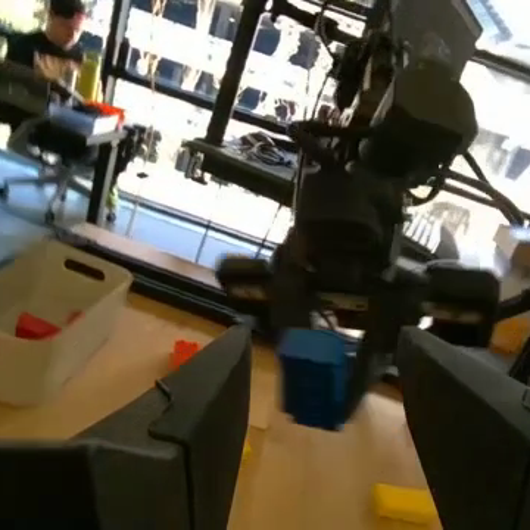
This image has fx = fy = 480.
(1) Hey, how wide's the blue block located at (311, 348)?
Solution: 3.4 centimeters.
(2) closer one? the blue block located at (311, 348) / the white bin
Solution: The blue block.
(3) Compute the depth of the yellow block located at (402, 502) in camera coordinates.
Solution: 48.5 centimeters.
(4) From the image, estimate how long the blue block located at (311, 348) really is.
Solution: 5.7 centimeters.
